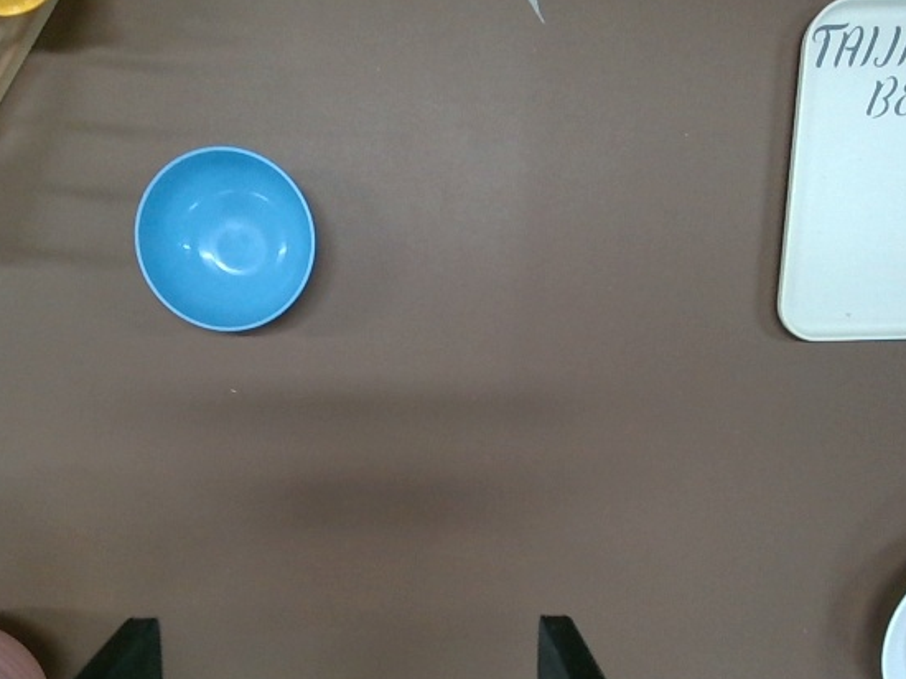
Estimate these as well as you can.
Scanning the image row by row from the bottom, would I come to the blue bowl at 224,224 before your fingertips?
no
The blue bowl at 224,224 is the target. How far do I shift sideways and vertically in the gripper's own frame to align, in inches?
left by 4.9 / up by 6.4
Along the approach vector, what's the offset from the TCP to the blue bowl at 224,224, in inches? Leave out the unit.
14.3
